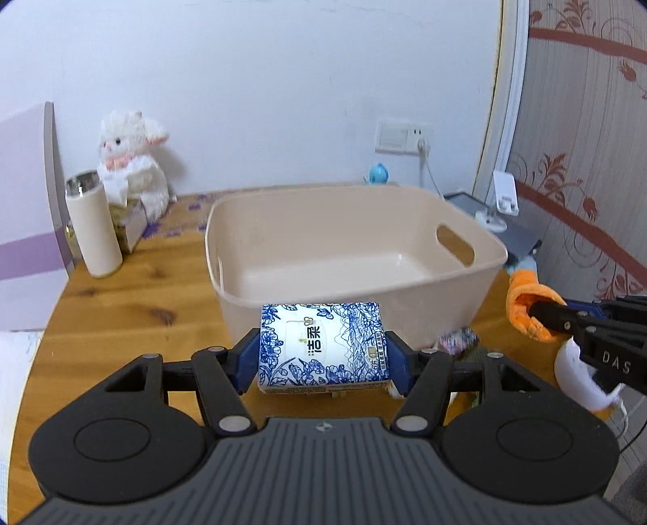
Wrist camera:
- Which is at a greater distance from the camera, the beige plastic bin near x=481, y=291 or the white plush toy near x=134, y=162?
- That would be the white plush toy.
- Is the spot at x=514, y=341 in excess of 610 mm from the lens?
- No.
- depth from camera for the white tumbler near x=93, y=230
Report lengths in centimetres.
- About 33.2 cm.
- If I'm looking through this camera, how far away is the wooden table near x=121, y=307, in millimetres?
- The depth is 328 mm.
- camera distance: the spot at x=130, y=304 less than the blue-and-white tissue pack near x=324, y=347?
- No.
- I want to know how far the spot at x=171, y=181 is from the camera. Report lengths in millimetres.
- Its depth is about 608 mm.
